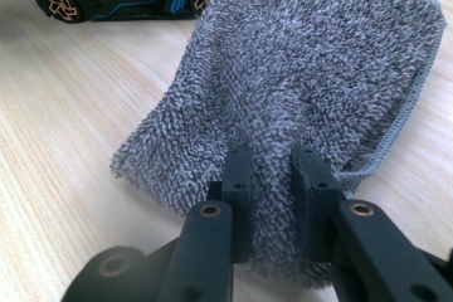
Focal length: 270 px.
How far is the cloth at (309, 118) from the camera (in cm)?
10.7
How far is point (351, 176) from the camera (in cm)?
8.9
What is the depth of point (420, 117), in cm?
13.6
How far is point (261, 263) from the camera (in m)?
0.079
